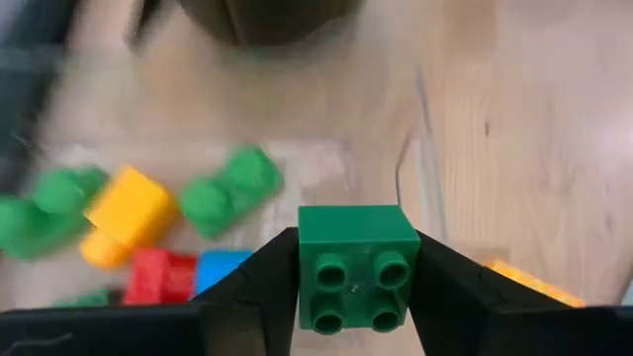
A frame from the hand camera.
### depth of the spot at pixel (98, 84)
243 mm

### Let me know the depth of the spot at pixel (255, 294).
63 mm

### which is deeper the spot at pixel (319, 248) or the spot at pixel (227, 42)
the spot at pixel (227, 42)

